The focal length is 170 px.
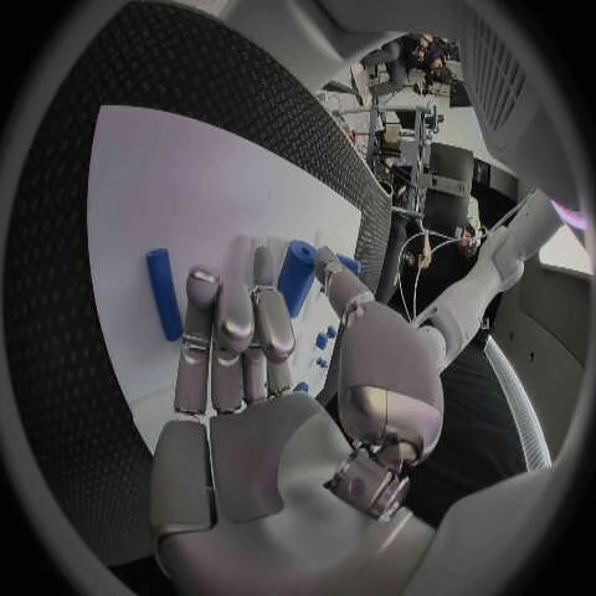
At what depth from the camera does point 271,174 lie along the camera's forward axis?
138mm

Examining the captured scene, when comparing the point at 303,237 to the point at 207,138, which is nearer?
the point at 207,138

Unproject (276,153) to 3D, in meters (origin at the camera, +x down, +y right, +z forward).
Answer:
(-0.110, -0.017, 0.137)

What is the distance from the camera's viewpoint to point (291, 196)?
16.3 cm

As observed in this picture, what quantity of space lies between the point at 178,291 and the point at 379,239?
0.545 m

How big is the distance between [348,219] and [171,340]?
287mm

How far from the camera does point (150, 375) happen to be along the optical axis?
9.8cm

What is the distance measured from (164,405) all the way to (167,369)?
0.108ft

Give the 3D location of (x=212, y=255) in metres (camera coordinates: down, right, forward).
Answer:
(-0.026, -0.063, 0.119)

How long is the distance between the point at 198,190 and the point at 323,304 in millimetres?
230

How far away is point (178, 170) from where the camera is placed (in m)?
0.082

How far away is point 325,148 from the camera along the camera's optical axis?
0.612 ft

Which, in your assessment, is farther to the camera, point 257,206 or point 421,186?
point 421,186

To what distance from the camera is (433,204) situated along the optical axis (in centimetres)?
84.7

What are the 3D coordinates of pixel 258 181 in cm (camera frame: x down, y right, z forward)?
(-8.0, -3.1, 13.1)

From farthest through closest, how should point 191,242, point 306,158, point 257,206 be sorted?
point 306,158
point 257,206
point 191,242

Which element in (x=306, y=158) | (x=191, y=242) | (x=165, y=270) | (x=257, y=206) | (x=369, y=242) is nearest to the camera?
(x=165, y=270)

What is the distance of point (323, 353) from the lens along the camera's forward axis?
14.11 inches

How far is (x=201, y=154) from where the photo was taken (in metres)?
0.090

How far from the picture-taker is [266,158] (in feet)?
0.423

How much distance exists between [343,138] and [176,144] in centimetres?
23.7

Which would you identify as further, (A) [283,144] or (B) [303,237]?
(B) [303,237]

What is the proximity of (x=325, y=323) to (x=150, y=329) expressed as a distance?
0.276 metres
